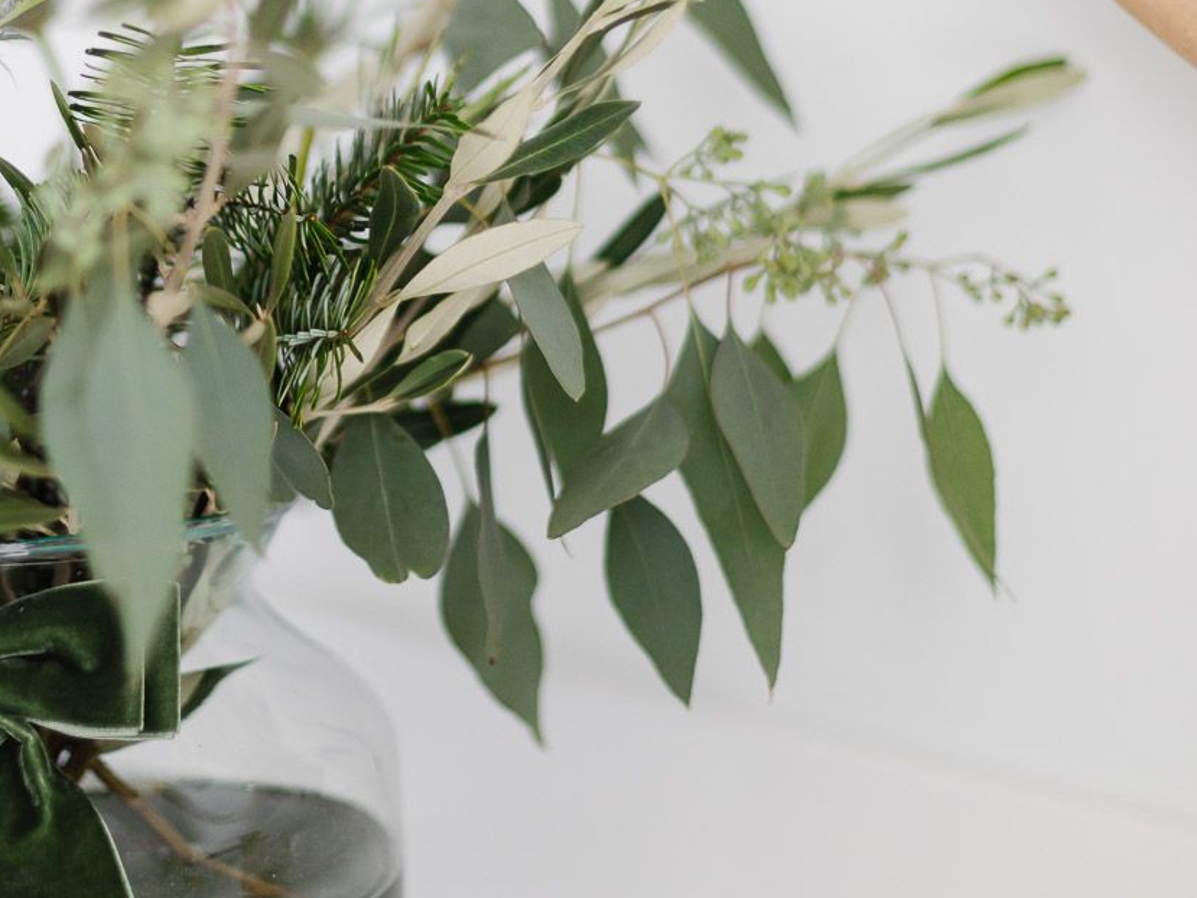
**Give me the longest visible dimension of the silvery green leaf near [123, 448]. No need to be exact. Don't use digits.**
seven centimetres

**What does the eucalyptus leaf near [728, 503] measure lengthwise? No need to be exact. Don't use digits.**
ten centimetres

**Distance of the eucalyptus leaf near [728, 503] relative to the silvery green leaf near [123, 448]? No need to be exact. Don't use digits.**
twenty-nine centimetres

